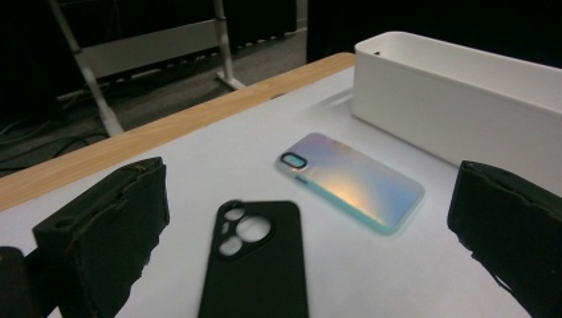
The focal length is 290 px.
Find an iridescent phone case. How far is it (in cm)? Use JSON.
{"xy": [351, 180], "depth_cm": 29.7}
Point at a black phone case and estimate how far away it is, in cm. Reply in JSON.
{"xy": [256, 265], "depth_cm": 22.2}
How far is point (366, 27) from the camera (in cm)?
127.5
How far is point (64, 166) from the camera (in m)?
0.355
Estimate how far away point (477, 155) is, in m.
0.285
